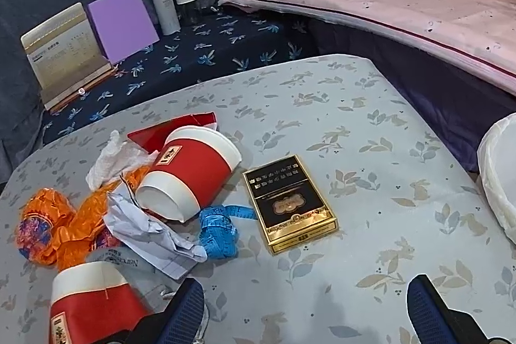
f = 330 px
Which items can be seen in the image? Two paper cups, a black-and-gold box, a coiled blue strip, orange and white wrappers, crumpled paper and a purple panel are visible.
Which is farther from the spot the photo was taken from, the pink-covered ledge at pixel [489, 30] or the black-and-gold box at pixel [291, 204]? pink-covered ledge
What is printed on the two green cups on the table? The cups are red and white, not green.
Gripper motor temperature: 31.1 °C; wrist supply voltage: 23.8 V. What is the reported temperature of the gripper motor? 31.1 °C
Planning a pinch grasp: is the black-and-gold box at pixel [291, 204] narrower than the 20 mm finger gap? No
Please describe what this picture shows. The picture shows a table with a pale leaf-patterned cover holding paper cups, crumpled wrappers and a small decorated box, with the tips of a gripper visible at the bottom edge.
